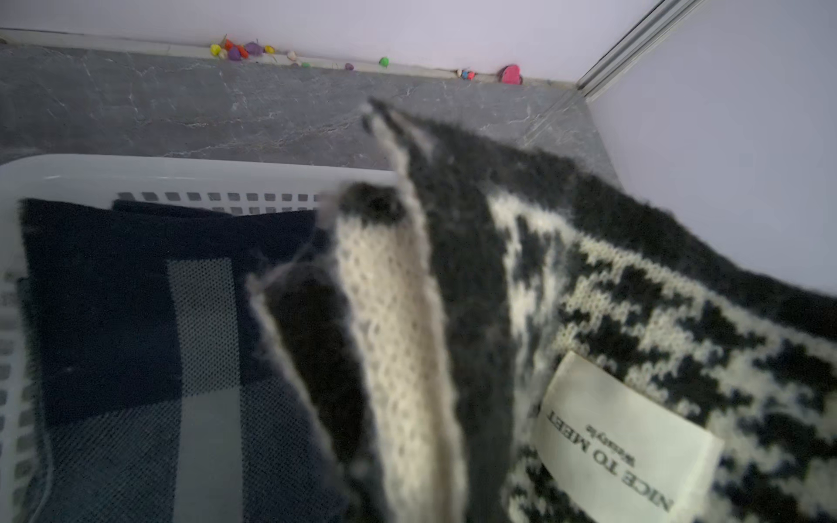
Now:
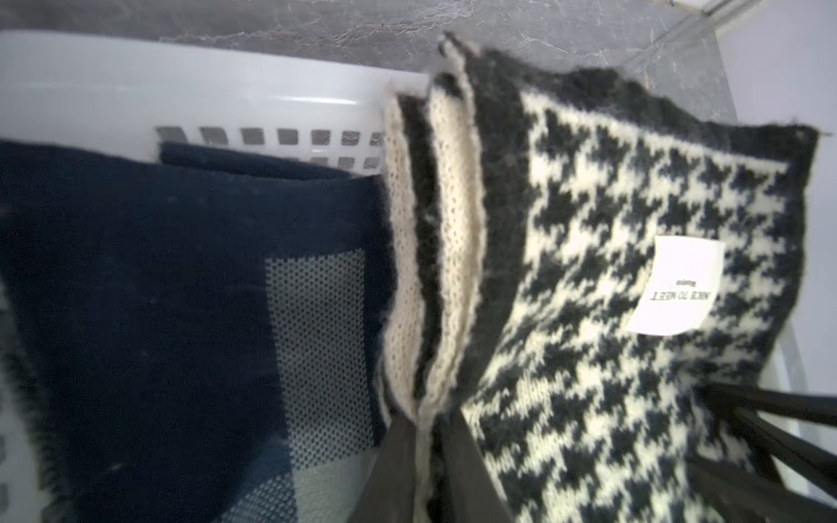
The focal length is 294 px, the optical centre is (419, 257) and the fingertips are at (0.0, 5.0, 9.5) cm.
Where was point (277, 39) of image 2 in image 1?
[232, 148]
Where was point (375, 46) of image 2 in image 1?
[304, 144]
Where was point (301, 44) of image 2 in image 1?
[250, 149]
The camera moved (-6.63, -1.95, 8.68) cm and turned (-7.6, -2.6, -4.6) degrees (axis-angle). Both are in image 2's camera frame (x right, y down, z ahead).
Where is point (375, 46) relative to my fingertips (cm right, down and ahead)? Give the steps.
Same point in image 1: (304, 144)
Lens distortion: small
With the camera's turn undone = (304, 144) rotated by (7.6, 2.6, 4.6) degrees = (324, 90)
Parallax in x = 324 - 375 = -51 px
Pixels from centre = 324 - 419 = -95 px
Depth = (focal length * move right - pixels from centre * move ahead) / parallax = (294 * (-6.63) - (-95) * 8.68) / (-51) = (-1949.22 - (-824.6)) / (-51) = -1124.62 / (-51) = 22.1 cm
Right of the camera ~ -3.3 cm
Down from the camera ~ -15.0 cm
Offset = (right, down, depth) - fingertips = (-3.3, -15.0, 22.1) - (0.0, 5.0, 9.5) = (-3.3, -20.0, 12.6) cm
Would closing now pinch that exact spot? no
